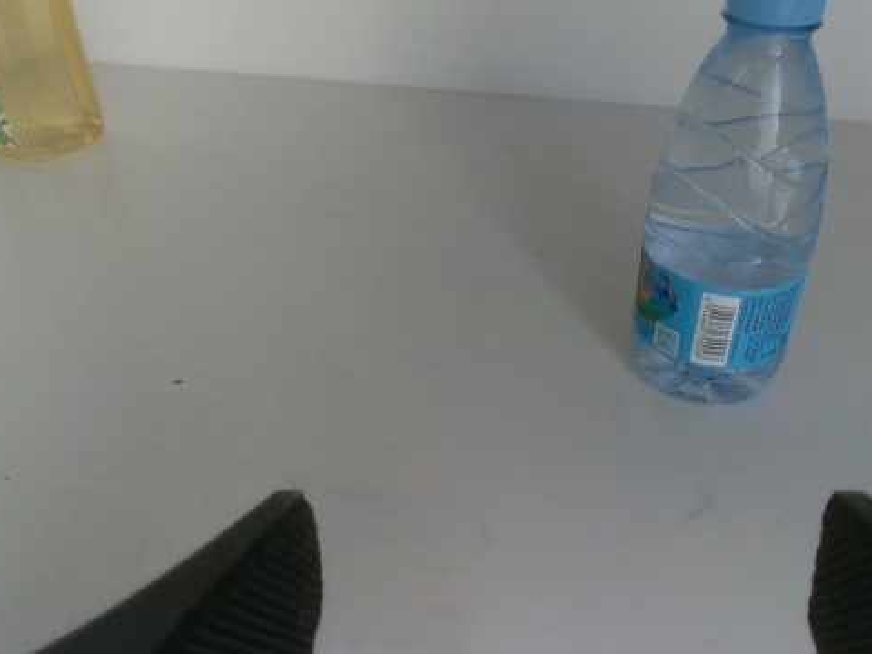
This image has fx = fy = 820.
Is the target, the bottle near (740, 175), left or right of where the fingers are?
right
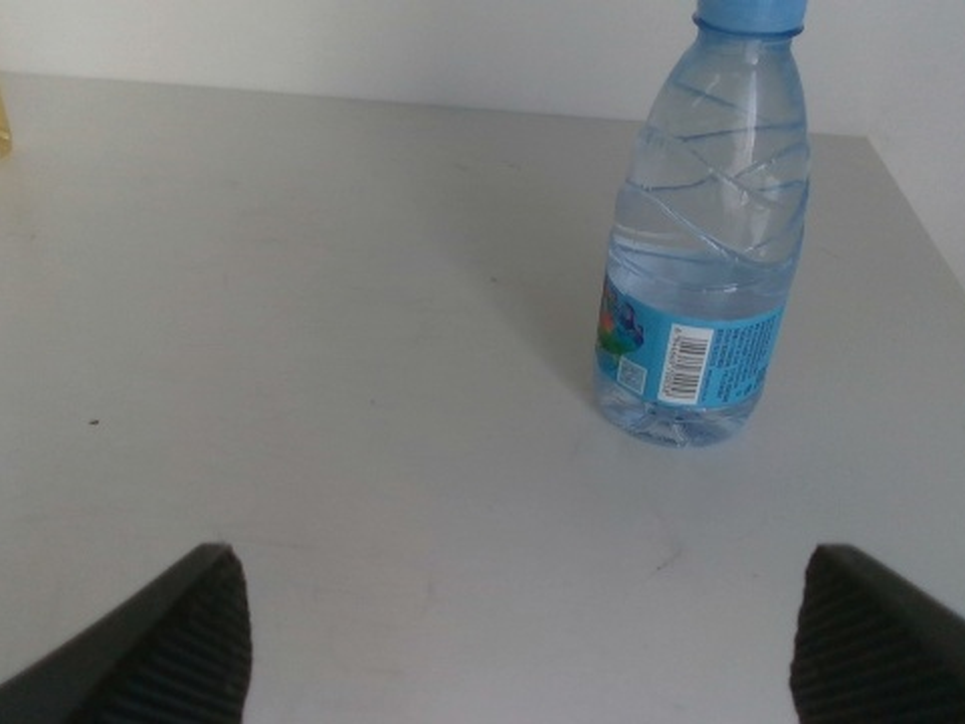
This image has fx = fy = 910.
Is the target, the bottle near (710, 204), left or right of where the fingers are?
right
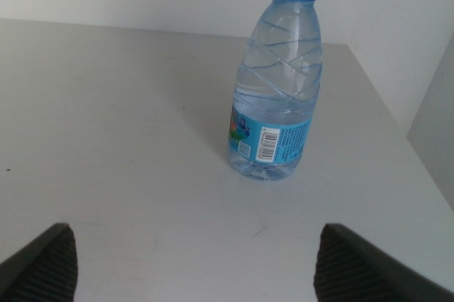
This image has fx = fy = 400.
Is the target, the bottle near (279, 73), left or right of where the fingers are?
right
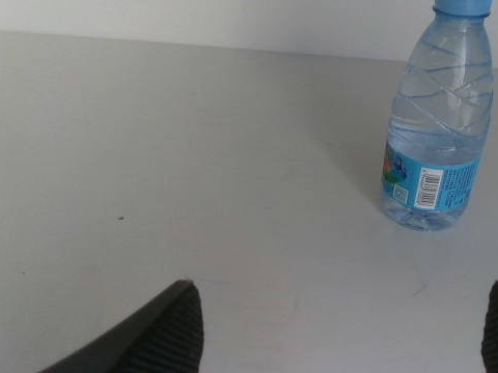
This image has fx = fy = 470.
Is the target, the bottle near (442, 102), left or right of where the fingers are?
right
